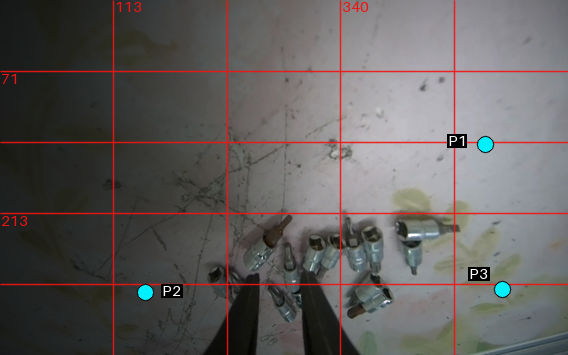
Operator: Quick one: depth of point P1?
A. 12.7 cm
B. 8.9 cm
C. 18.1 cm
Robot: B
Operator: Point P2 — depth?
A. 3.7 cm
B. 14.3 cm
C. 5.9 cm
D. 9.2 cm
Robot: B
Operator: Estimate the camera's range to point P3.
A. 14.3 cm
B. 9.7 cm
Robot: A
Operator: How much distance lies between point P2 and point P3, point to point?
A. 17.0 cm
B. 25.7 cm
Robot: B
